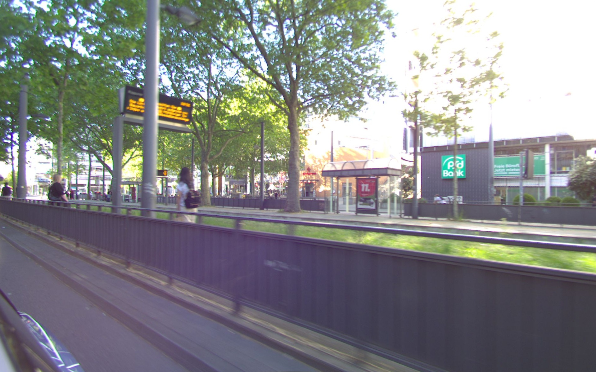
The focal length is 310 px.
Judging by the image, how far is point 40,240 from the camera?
8.63m

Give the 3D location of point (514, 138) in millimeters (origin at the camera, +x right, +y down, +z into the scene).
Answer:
(22589, -4654, 31595)

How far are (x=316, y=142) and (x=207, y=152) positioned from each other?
155 ft

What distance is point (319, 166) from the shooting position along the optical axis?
67980mm

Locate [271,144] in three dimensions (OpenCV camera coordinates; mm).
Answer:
(-3130, -5647, 44997)

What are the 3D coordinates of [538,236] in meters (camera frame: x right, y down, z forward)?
(7.29, 1.51, 9.21)

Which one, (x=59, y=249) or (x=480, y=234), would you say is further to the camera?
(x=480, y=234)

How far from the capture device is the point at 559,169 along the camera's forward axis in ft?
101

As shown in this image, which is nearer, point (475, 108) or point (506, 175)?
point (475, 108)

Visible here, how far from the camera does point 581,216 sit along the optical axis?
40.4 ft

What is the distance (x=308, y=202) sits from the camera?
2138 cm

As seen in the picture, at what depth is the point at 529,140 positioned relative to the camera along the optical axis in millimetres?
30865

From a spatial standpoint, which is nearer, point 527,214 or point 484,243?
point 484,243

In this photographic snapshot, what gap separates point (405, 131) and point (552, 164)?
15.1 metres

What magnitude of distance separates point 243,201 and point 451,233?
17948 mm

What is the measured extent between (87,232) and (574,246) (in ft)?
39.6

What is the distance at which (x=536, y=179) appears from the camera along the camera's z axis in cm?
3175

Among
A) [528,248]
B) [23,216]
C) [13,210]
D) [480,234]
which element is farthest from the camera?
[13,210]

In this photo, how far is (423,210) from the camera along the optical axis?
640 inches

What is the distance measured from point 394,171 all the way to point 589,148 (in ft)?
104

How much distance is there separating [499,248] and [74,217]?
1061cm

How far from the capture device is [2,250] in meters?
8.12

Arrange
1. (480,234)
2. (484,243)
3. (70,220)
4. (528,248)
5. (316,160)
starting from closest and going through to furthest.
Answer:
1. (70,220)
2. (528,248)
3. (484,243)
4. (480,234)
5. (316,160)
